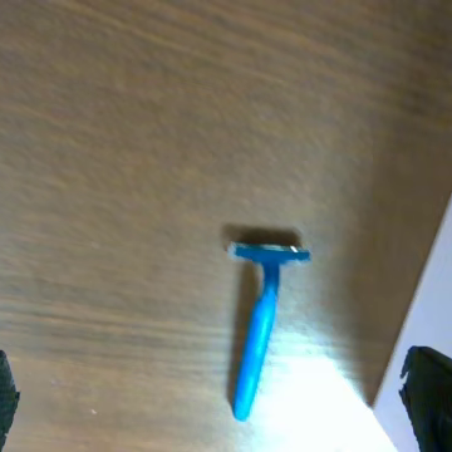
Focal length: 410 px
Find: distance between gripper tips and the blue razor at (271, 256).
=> The gap is 12.4 cm.
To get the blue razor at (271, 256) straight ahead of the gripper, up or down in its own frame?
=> It's down.
